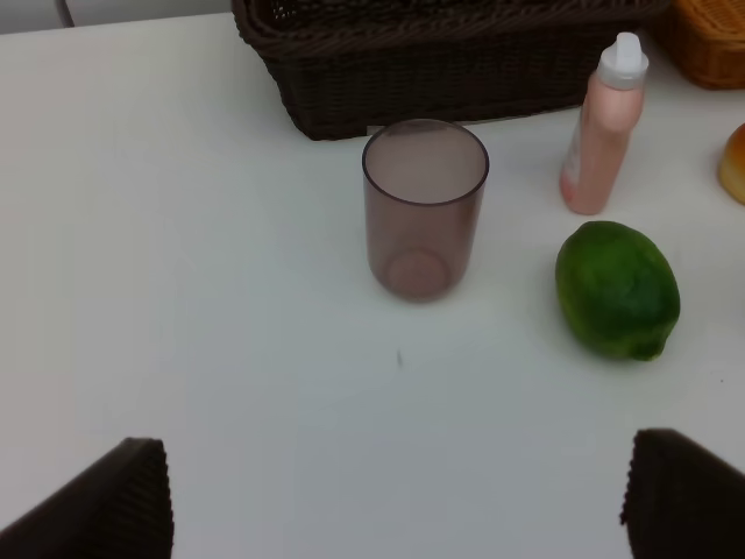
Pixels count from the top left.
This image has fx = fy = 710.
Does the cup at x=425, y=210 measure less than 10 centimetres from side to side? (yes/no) Yes.
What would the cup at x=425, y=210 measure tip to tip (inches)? Maybe 4.6 inches.
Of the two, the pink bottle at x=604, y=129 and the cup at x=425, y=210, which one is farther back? the pink bottle
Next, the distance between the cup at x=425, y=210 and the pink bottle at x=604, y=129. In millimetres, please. Roughly 143 millimetres in a straight line.
